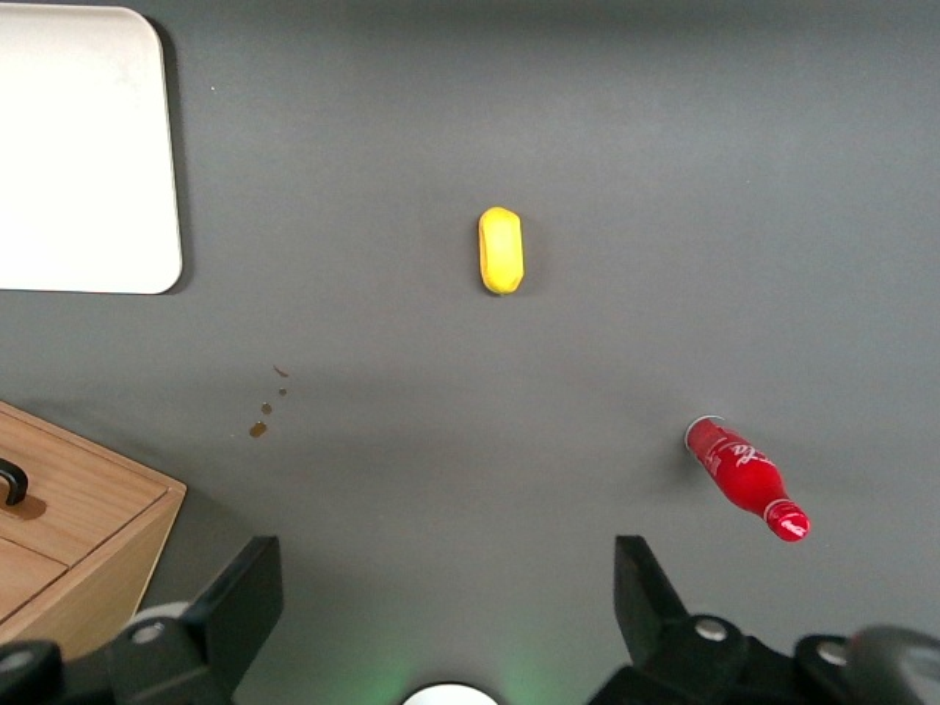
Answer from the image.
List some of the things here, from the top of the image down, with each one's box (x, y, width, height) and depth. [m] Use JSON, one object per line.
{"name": "white tray", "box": [0, 3, 182, 291], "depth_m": 0.568}
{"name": "yellow block", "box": [479, 207, 45, 88], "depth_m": 0.527}
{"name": "wooden drawer box", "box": [0, 402, 185, 256], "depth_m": 0.495}
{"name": "red coca-cola bottle", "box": [684, 416, 127, 126], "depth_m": 0.497}

